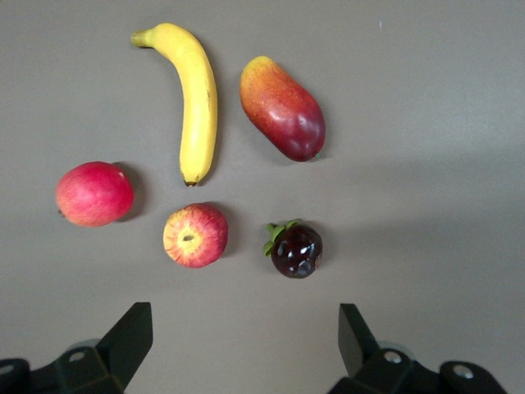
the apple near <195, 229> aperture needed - 2.7 in
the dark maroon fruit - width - 2.5 in
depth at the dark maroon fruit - 13.3 in
